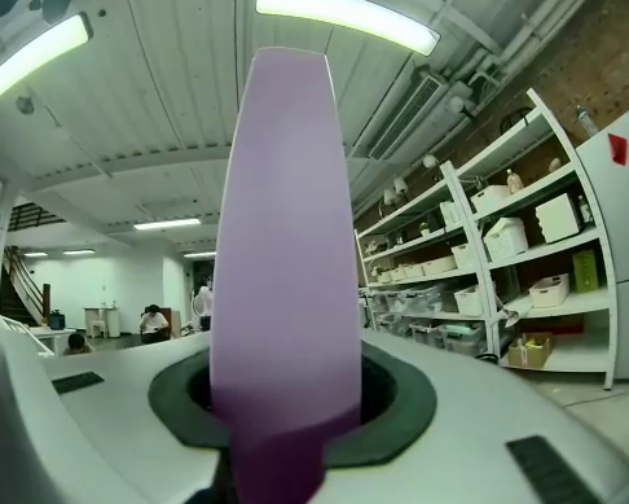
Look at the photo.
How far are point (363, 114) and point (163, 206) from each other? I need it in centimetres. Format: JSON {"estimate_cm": 383.6}
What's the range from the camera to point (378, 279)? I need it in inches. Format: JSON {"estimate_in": 118.6}
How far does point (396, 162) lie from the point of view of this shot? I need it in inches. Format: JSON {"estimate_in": 104.4}
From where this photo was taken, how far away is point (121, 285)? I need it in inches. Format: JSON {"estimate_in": 158.3}
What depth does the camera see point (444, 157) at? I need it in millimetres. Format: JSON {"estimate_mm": 2264}
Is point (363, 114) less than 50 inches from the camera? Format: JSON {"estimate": false}
